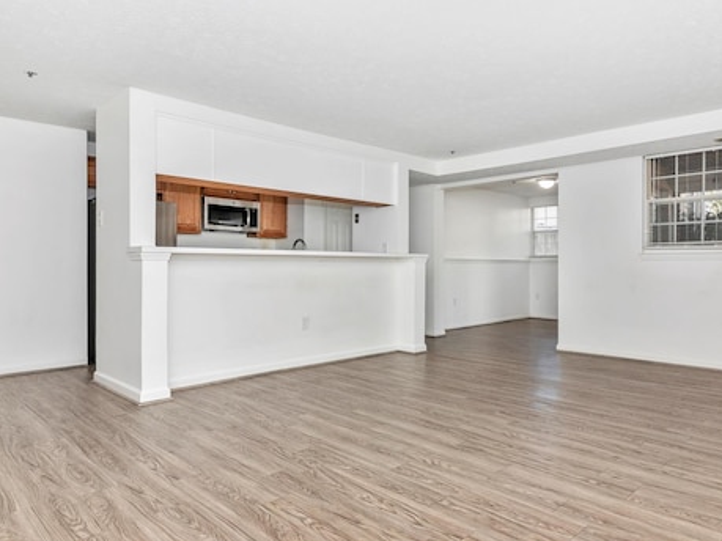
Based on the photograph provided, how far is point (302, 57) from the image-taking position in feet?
10.8

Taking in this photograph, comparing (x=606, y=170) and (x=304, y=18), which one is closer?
(x=304, y=18)

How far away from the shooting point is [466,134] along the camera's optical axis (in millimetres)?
5096

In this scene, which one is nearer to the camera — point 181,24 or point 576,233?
point 181,24

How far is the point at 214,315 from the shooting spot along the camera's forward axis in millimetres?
4586

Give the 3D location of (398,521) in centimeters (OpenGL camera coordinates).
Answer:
(16, -99, -202)

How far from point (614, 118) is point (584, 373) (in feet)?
7.85

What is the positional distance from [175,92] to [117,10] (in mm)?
1296

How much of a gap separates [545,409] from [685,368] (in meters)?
2.33

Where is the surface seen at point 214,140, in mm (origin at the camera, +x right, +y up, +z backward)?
(-1240, 1124, -4530)

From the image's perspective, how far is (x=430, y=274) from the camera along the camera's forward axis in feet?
24.2

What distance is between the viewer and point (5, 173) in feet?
16.4

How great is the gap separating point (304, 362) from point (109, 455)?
243cm

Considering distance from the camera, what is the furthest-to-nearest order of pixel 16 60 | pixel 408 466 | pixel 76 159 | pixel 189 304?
pixel 76 159
pixel 189 304
pixel 16 60
pixel 408 466

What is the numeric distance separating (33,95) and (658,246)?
19.5ft

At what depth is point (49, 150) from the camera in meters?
5.22

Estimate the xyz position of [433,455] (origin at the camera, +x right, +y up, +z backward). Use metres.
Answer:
(0.40, -0.99, -2.70)

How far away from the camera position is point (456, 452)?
8.96 feet

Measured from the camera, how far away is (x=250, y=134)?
4751mm

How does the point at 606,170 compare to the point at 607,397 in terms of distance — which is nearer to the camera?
the point at 607,397

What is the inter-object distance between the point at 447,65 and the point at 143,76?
2125 mm

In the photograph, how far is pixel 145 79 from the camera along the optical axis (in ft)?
12.4

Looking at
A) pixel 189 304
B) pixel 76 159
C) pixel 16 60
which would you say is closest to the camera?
pixel 16 60
